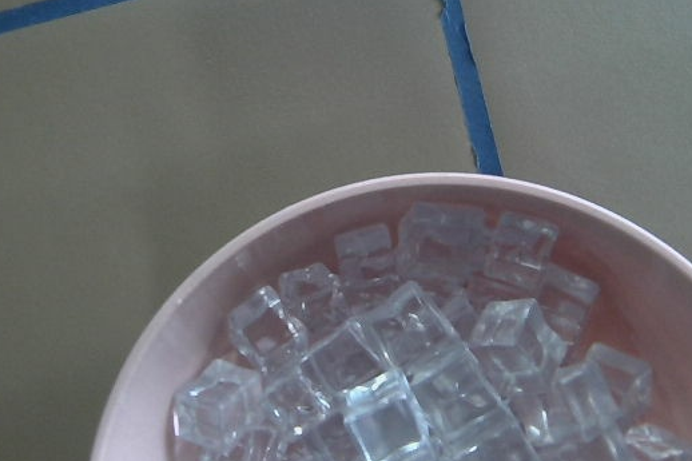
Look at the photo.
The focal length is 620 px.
In reality, the ice @ (218, 404) is 1 inch wide.
From where the picture was taken, the pinkish bowl @ (663, 313) is about 8 inches away.
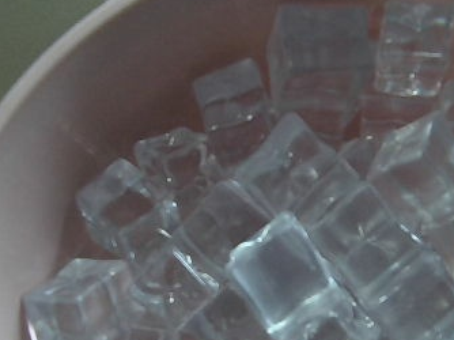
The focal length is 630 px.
From where the picture was taken, the ice @ (413, 49) is about 6 inches away.
